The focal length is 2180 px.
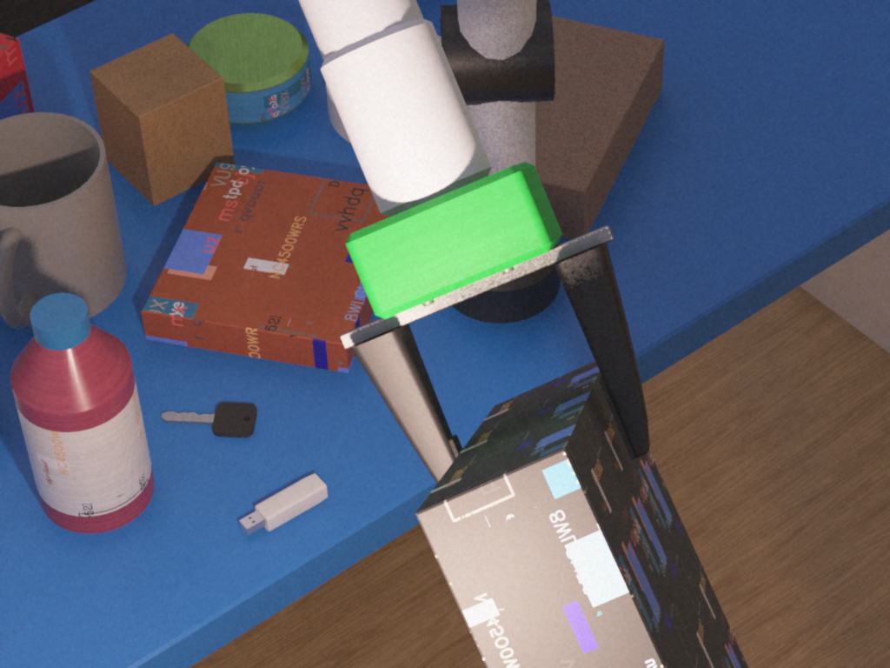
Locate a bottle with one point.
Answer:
(82,419)

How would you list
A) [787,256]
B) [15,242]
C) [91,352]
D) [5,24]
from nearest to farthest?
[91,352]
[15,242]
[787,256]
[5,24]

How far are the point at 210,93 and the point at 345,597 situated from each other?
887 mm

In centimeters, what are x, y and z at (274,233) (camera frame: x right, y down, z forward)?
(-10.6, -6.2, 135.5)

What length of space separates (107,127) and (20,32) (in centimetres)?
51.5

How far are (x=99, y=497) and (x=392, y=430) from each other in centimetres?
17.7

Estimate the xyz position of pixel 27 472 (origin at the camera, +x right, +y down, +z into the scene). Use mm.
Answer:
(-240, 80, 1255)

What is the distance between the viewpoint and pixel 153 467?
4.116 ft

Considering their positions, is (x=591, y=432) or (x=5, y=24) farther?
(x=5, y=24)

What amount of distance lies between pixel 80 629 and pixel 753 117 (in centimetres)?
57.8

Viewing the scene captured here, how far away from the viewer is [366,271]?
85.1 cm

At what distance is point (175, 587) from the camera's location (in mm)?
1192

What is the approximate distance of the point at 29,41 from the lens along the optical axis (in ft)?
5.056

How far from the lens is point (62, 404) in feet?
3.774

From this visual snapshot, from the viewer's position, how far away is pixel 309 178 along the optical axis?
1390 mm

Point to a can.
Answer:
(256,64)

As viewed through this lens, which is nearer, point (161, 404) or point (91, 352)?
point (91, 352)

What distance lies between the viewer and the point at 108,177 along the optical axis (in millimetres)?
1310

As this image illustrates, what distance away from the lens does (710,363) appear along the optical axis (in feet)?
7.811
